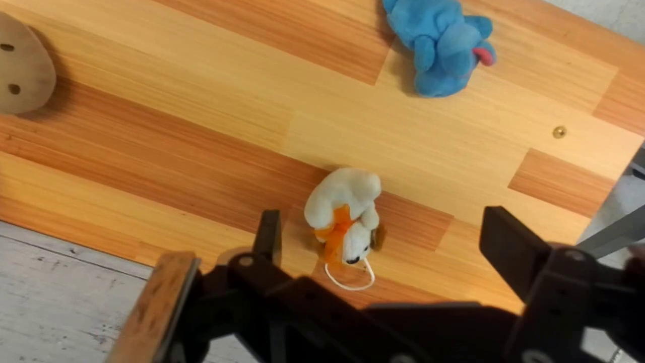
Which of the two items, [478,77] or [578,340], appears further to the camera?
[478,77]

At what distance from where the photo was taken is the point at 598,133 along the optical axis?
0.227m

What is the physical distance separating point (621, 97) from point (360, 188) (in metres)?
0.164

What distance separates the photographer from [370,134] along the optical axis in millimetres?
229

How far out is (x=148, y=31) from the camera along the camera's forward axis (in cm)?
21.1

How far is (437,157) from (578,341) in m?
0.167

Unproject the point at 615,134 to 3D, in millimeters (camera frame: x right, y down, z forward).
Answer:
(178, -30, 227)

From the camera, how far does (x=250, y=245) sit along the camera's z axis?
255 mm

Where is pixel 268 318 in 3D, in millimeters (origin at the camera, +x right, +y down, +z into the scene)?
(-14, 35, 94)

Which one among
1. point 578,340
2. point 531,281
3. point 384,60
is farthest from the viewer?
point 384,60

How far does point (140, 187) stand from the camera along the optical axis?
0.793ft

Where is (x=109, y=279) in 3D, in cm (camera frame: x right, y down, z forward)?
(-14.5, 6.5, 25.0)

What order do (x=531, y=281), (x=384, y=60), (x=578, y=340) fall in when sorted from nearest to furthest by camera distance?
(x=578, y=340), (x=531, y=281), (x=384, y=60)

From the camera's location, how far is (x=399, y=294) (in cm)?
26.8

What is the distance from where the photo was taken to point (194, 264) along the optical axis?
108 mm

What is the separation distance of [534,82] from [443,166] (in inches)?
2.77

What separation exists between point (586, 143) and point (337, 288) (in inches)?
7.33

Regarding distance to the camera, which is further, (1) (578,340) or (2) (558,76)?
(2) (558,76)

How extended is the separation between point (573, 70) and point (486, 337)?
0.197m

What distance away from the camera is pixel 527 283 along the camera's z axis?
125 millimetres

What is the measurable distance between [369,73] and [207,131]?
0.344ft

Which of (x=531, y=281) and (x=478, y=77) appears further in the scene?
(x=478, y=77)

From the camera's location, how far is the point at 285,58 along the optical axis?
0.215 meters
